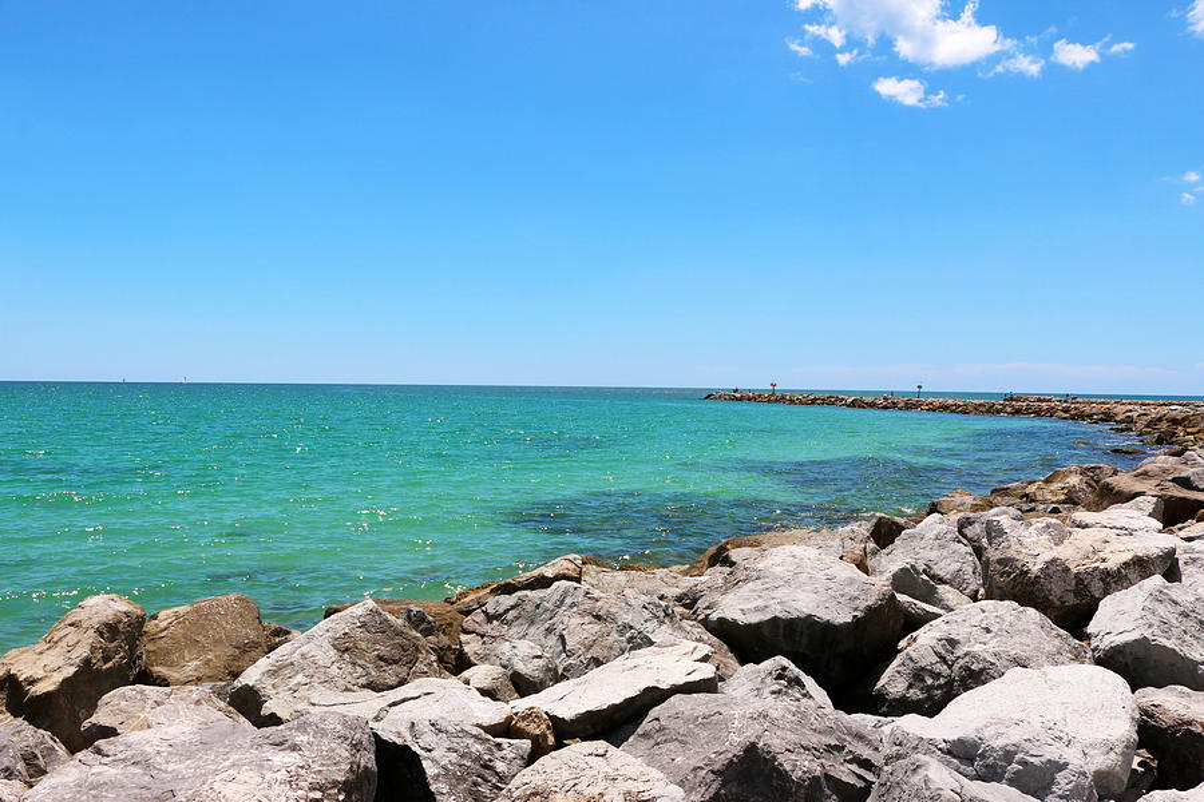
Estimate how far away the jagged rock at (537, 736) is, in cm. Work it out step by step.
Endpoints: (518, 711), (543, 756)
True size ≈ 28.7 cm
Size in the image = √((543 - 518)² + (756 - 711)²) = 51 px
Focal length ≈ 760 px
Depth = focal length · true size / size in the image = 760 · 28.7 / 51 = 427.7 cm
